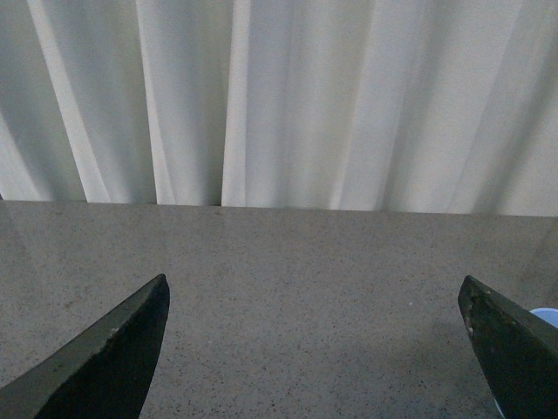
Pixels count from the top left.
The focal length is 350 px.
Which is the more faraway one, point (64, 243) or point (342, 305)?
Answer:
Point (64, 243).
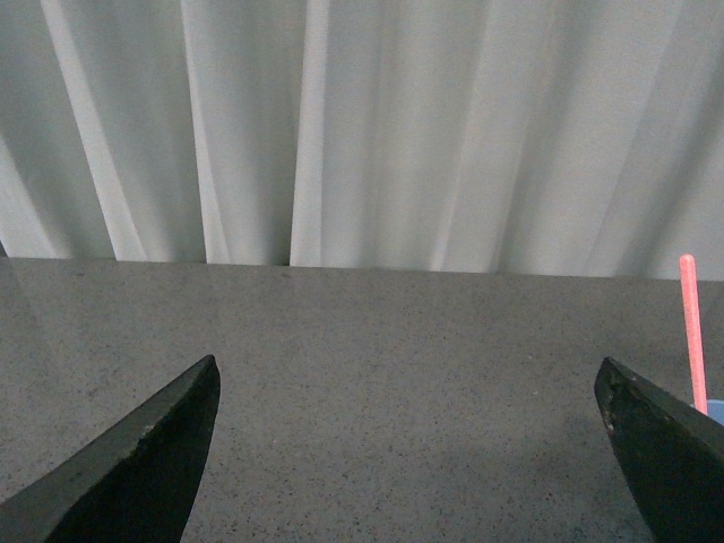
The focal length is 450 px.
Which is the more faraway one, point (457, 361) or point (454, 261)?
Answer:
Point (454, 261).
